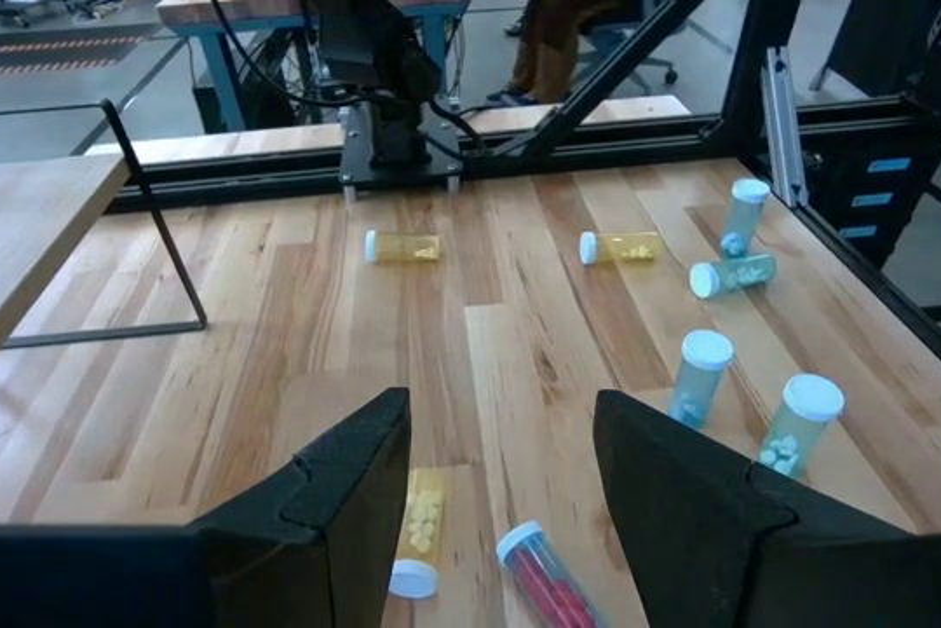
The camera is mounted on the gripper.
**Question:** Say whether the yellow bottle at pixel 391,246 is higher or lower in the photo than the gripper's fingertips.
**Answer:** higher

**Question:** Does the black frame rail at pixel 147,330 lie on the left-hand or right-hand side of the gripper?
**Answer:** left

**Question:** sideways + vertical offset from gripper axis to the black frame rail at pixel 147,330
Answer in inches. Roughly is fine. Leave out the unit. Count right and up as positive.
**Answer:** (-10, -4)

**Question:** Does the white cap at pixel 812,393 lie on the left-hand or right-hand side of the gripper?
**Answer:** right

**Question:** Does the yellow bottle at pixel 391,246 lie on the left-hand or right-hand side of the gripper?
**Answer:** left

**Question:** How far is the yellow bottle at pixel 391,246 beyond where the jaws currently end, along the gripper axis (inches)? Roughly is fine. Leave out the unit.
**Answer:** 15

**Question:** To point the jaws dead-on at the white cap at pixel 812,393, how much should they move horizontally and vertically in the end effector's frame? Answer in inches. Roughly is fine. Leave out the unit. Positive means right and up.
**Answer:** (7, -3)

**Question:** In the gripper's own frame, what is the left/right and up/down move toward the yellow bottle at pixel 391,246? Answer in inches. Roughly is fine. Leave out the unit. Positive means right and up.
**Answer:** (-3, -2)

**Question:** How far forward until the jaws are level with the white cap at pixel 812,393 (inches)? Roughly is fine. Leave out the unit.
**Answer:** 6

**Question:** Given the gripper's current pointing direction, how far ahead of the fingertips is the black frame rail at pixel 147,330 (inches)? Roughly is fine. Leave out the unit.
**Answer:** 12

